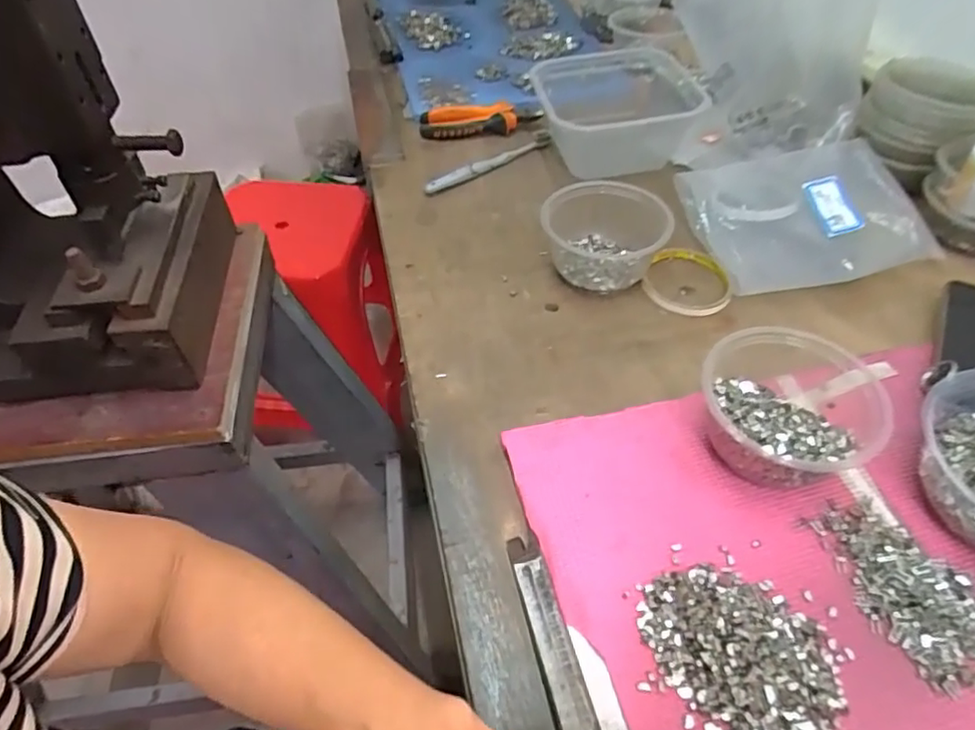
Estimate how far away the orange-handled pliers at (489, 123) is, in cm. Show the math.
Opposite edges: (420, 124), (543, 115)
Physical size parallel to the image plane ~ 15.5 cm
Size in the image = sqrt((543 - 420)**2 + (124 - 115)**2) = 123 px
Focal length ~ 620 px
Distance from the camera = focal length * physical size / size in the image = 620 * 15.5 / 123 = 78.1 cm
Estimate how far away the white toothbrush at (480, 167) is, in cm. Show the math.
Opposite edges: (424, 191), (550, 137)
Physical size parallel to the image plane ~ 16.1 cm
Size in the image = sqrt((550 - 424)**2 + (191 - 137)**2) = 137 px
Distance from the camera = focal length * physical size / size in the image = 620 * 16.1 / 137 = 72.9 cm
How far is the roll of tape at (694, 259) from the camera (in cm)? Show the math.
Opposite edges: (641, 284), (731, 285)
Physical size parallel to the image plane ~ 8.4 cm
Size in the image = sqrt((731 - 641)**2 + (285 - 284)**2) = 90 px
Distance from the camera = focal length * physical size / size in the image = 620 * 8.4 / 90 = 57.9 cm
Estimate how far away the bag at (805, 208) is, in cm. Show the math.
Opposite edges: (697, 239), (909, 198)
Physical size parallel to the image plane ~ 21.5 cm
Size in the image = sqrt((909 - 697)**2 + (239 - 198)**2) = 216 px
Distance from the camera = focal length * physical size / size in the image = 620 * 21.5 / 216 = 61.7 cm
